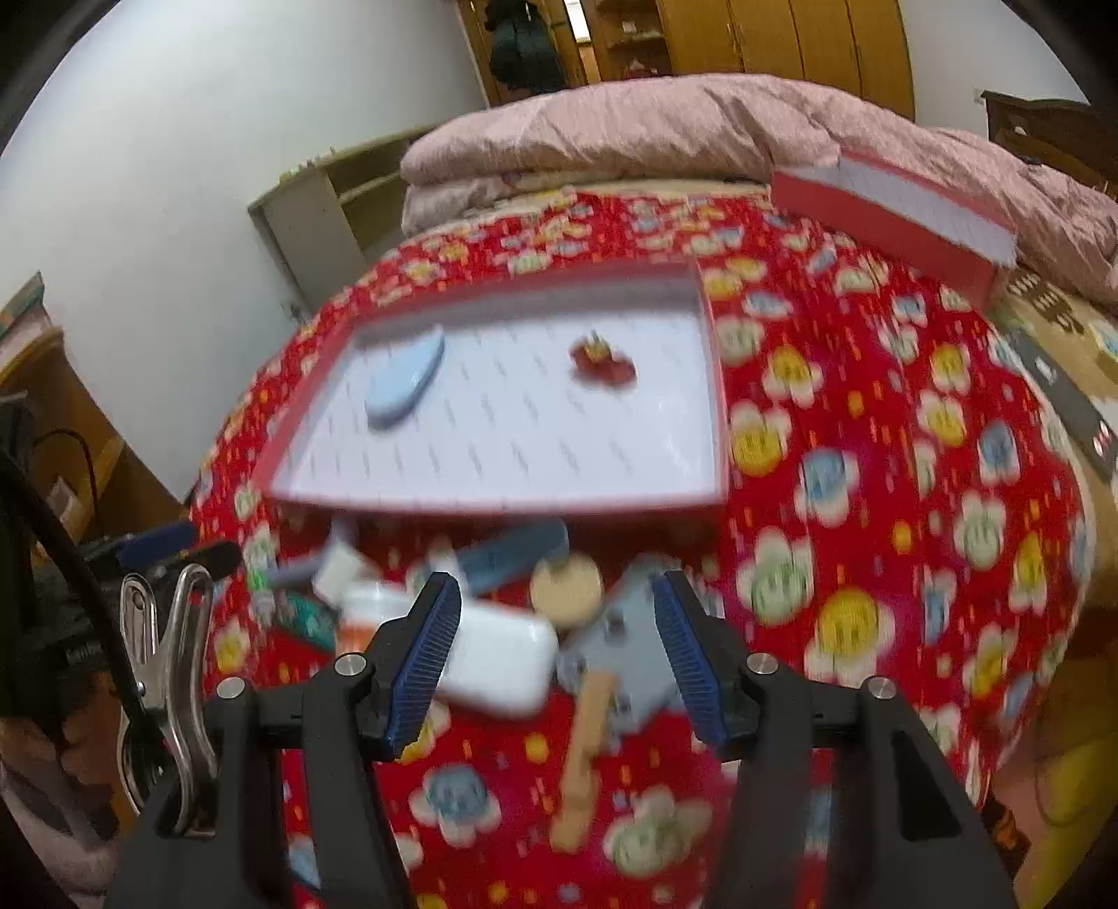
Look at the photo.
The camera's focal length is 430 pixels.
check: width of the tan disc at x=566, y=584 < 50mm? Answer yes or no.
yes

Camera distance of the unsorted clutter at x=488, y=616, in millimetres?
Maybe 168mm.

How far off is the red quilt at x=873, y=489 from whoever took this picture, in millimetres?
The depth is 151mm.

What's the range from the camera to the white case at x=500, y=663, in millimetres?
Maybe 155mm.

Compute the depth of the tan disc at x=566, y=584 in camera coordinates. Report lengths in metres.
It's about 0.176m away.

